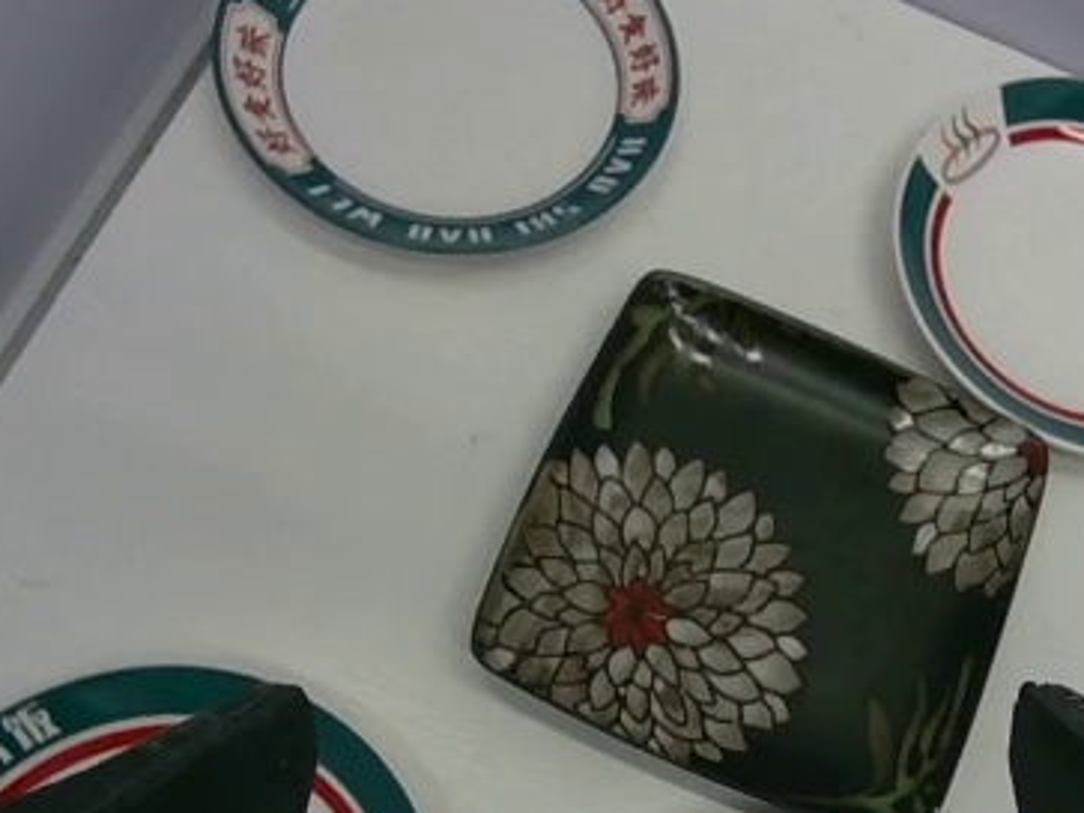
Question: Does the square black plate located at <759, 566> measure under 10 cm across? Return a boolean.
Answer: False

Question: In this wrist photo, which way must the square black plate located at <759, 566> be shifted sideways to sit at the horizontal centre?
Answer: Left

